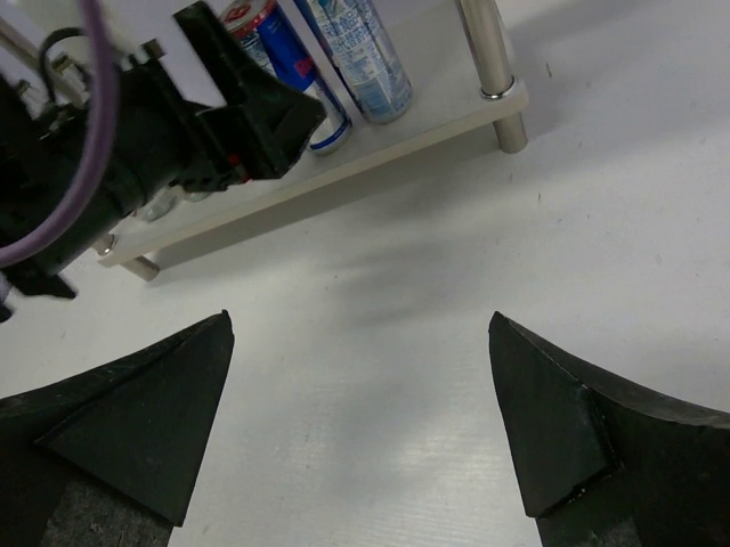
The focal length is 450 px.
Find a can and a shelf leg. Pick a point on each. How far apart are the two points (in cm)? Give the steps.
Can: at (350, 33), depth ~ 33.6 cm
Shelf leg: at (480, 16), depth ~ 30.7 cm
Difference in the image plane ~ 9.1 cm
Depth difference = 33.6 - 30.7 = 2.9 cm
Total distance = sqrt(difference in the image plane**2 + depth difference**2) = sqrt(9.1**2 + 2.9**2) = 9.6 cm
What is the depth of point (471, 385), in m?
0.317
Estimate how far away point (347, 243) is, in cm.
44.1
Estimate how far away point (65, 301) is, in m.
0.632
